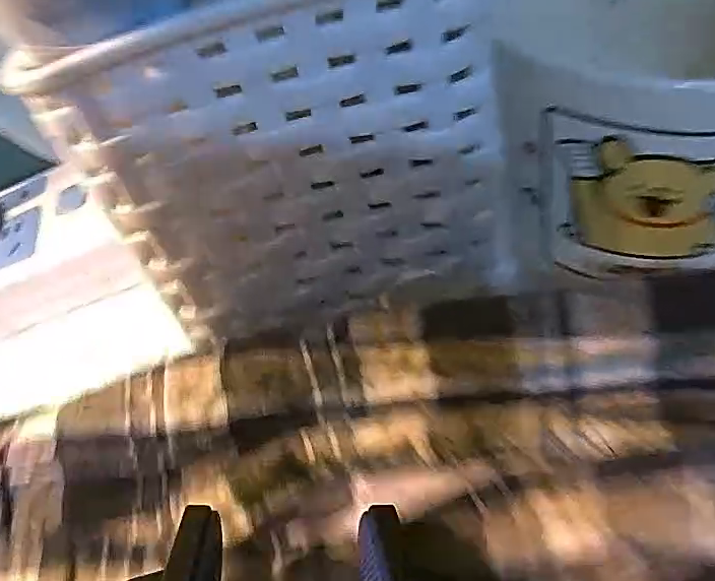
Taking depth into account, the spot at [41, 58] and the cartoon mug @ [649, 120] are 12.8 centimetres apart.
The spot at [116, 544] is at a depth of 12.9 centimetres.
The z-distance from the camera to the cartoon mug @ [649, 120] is 13.0 centimetres.
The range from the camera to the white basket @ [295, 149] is 12.4 centimetres.
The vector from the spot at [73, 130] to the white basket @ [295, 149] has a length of 4.5 centimetres.
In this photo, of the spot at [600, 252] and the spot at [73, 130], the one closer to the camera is the spot at [73, 130].
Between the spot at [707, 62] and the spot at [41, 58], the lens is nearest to the spot at [41, 58].
